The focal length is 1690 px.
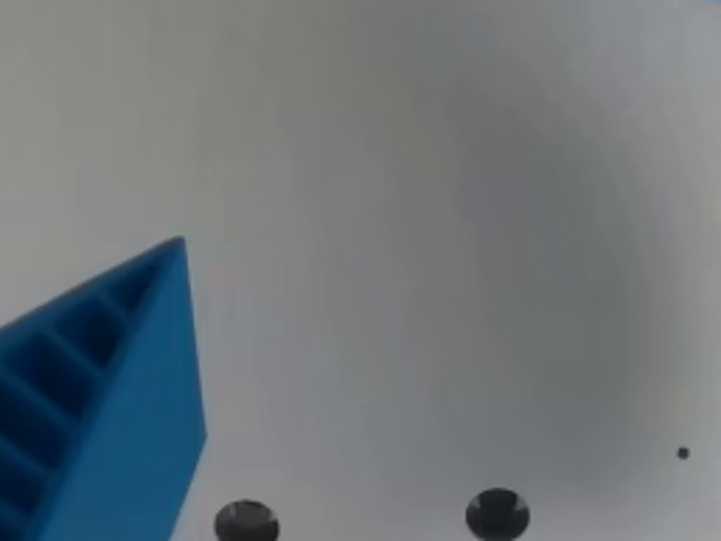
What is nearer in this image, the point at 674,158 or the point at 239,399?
the point at 674,158

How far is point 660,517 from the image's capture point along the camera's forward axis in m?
0.471

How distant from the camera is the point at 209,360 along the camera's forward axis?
460 mm

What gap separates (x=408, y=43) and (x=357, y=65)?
14 mm

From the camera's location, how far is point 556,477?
46.8 centimetres

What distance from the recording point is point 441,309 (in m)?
0.449

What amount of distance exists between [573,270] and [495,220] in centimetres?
2.5

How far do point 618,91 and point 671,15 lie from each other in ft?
0.076

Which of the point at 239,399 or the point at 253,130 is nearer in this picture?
the point at 253,130

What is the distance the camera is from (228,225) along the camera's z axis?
443 mm

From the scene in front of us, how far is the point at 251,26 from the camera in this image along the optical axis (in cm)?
42.1

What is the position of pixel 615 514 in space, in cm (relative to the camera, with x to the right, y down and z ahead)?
(7.1, 6.9, 47.2)

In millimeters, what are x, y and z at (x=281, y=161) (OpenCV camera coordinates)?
(-20, -28, 435)

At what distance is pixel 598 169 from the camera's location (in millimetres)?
429

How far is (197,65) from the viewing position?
426 mm

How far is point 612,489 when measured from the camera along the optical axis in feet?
1.538

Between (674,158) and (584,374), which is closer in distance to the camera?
(674,158)

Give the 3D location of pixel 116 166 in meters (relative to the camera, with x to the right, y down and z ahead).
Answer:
(-0.061, -0.026, 0.439)

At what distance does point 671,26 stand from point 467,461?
0.442 ft

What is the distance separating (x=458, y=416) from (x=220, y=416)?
2.55 inches
